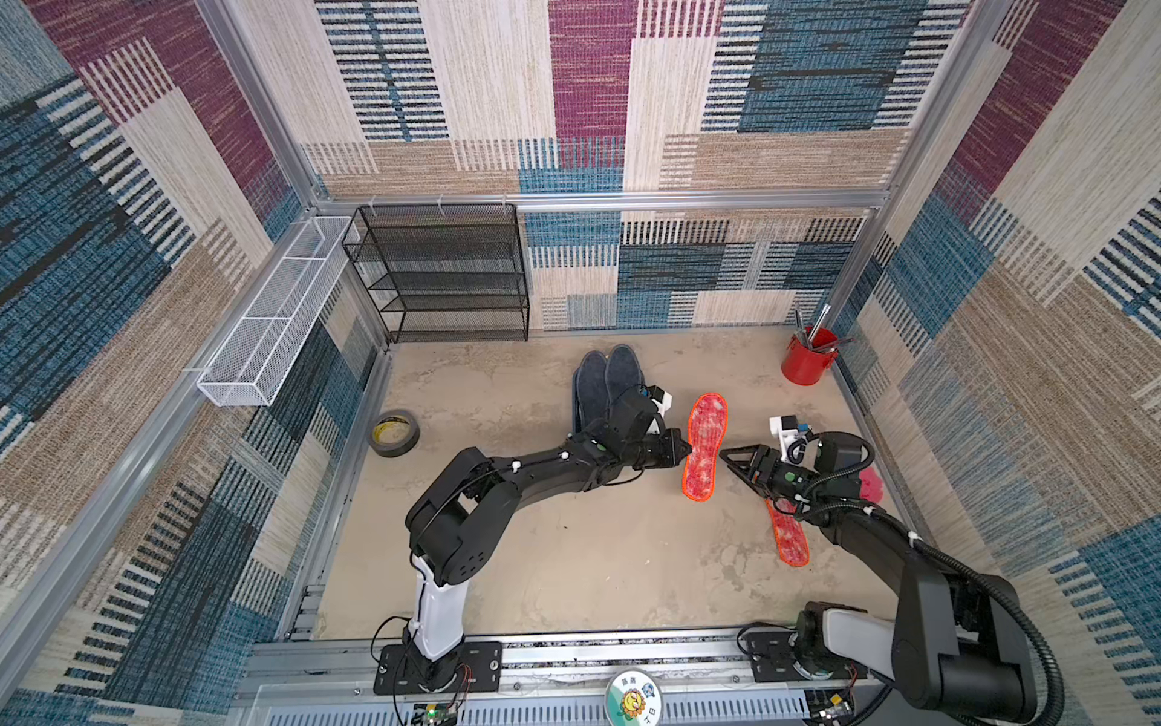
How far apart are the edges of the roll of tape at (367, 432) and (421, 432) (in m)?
0.12
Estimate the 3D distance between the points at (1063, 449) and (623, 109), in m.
0.86
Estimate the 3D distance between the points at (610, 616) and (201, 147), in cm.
98.8
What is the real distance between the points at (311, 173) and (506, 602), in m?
0.91
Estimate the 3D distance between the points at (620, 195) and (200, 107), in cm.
71.0
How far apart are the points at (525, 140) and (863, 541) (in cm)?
85.9
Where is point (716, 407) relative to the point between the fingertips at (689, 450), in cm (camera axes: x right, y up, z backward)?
7.1, 7.8, -6.1
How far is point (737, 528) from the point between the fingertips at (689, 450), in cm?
18.5
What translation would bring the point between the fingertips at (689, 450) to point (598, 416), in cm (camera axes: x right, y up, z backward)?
-17.0, 5.2, -14.5
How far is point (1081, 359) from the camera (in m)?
0.61
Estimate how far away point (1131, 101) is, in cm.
54.6
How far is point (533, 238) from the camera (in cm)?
105.4
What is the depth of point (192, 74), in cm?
67.2
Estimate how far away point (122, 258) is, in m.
0.56
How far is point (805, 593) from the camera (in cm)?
82.2
